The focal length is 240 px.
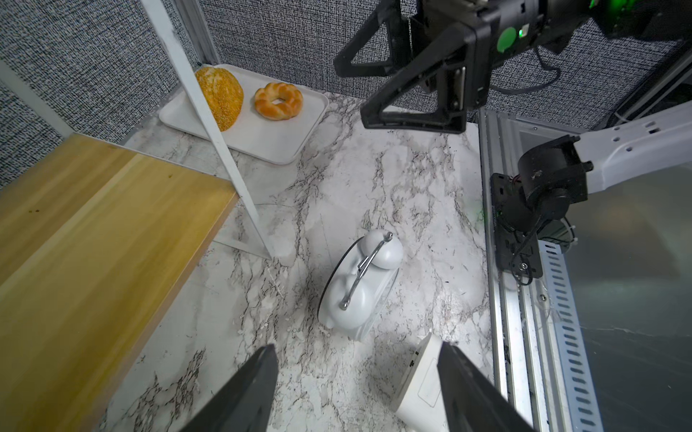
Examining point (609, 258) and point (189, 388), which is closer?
point (189, 388)

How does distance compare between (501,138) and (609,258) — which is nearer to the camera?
(609,258)

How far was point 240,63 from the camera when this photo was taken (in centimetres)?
64.2

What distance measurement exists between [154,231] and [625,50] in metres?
0.808

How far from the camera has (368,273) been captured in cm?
25.3

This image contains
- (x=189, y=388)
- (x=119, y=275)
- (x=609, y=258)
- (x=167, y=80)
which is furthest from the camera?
(x=167, y=80)

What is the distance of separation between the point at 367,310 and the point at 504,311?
10.18 inches

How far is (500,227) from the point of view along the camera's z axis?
42.4 cm

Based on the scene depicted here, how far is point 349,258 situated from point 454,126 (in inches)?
6.08

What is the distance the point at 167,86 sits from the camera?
55.4cm

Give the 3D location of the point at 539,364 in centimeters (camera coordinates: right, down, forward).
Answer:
(25.6, 18.9, 33.4)

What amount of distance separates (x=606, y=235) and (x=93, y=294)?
72.2cm

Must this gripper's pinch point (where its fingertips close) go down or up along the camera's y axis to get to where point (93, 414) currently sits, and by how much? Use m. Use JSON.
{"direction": "down", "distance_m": 0.065}

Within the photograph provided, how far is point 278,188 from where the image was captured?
0.435 metres

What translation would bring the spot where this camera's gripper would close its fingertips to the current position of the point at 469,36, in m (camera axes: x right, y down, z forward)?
(0.070, -0.155, 0.051)

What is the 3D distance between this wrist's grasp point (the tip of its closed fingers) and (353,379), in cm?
25.3

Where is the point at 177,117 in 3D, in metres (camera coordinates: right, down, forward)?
(-0.351, -0.190, 0.478)

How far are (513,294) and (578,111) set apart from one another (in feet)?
1.590

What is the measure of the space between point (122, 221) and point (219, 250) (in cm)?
16.4

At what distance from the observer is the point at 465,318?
35.5 cm

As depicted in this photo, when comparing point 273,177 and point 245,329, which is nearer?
point 245,329

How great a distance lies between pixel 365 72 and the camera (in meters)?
0.248

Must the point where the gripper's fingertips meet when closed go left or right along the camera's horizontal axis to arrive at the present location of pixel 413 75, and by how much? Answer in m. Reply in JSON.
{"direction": "right", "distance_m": 0.040}

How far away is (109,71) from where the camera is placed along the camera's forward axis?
45.7 cm

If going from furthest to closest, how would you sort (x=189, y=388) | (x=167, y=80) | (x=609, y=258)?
1. (x=167, y=80)
2. (x=609, y=258)
3. (x=189, y=388)

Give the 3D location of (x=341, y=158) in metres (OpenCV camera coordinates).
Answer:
(-0.024, -0.115, 0.484)

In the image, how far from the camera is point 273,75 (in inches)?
25.56
